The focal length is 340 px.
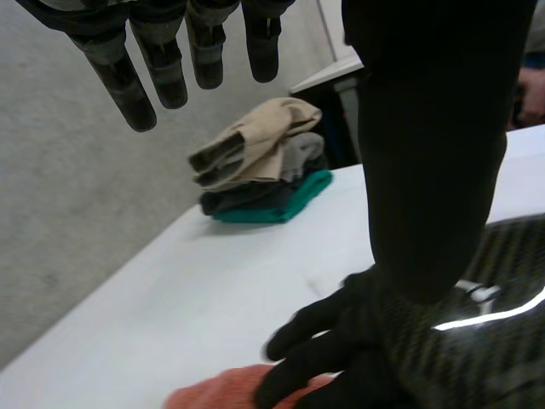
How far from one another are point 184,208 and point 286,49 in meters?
1.239

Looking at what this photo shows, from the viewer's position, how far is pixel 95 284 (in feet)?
2.289

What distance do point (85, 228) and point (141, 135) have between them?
28.9cm

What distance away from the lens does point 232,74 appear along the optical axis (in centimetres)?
128.3

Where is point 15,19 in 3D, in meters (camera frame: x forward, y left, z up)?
(0.644, 0.499, 0.365)

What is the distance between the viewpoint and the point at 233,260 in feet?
1.853

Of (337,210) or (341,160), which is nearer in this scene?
(337,210)

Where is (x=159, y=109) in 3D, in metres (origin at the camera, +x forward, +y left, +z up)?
(0.930, 0.317, 0.273)

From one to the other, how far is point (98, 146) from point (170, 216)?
25.5 centimetres

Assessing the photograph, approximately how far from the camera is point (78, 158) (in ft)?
2.321

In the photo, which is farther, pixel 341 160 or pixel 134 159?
pixel 341 160

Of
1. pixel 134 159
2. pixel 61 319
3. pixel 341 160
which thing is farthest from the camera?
pixel 341 160

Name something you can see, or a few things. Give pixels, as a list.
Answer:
- towel (222, 394)

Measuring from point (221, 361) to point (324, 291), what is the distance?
141mm

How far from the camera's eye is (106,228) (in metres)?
0.738

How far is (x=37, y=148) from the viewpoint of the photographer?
2.096 ft

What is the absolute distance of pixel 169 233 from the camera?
2.749 ft

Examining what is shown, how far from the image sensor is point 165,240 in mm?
799
